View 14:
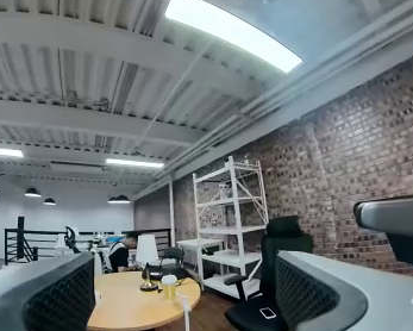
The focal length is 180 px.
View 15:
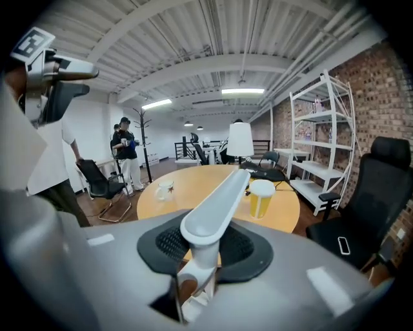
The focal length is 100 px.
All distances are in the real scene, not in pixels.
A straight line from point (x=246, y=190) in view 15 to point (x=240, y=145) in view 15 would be 0.25 metres long.
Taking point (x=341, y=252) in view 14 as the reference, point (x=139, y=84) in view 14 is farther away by 0.54 metres.
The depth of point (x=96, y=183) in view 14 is 4.83 metres.
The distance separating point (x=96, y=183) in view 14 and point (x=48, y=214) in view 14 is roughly 1.71 metres.
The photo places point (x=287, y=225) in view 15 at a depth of 0.25 metres.
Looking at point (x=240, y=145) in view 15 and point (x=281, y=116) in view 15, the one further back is point (x=281, y=116) in view 15.
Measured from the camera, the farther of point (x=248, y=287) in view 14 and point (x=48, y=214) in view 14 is point (x=48, y=214) in view 14.
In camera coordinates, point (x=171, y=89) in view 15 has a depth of 2.83 metres.
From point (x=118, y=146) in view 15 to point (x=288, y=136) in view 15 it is 4.16 metres.
